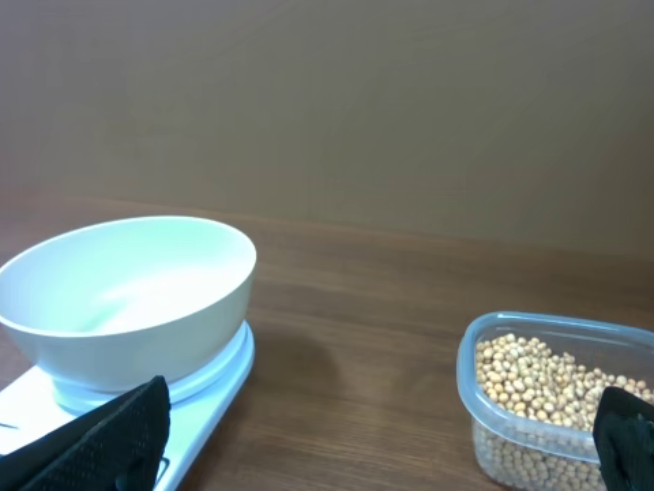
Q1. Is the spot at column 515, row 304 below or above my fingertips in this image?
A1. The spot at column 515, row 304 appears above the fingertips in the image.

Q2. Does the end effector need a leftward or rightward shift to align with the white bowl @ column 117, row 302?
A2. It's left for the white bowl @ column 117, row 302.

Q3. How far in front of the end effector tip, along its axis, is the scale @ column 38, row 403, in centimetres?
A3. I'd say 15 cm.

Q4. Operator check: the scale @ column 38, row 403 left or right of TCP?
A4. Going by the photo, left.

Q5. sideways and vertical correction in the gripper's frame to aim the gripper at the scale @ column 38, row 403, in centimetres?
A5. The sideways and vertical offset from the gripper's axis to the scale @ column 38, row 403 is 23 cm to the left and 15 cm down.

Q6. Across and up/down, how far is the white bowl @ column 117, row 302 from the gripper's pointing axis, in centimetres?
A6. Go 22 cm to the left and 12 cm down.

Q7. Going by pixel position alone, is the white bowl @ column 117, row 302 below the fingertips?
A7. No.

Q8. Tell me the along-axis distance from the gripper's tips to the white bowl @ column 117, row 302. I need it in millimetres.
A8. 239 mm.

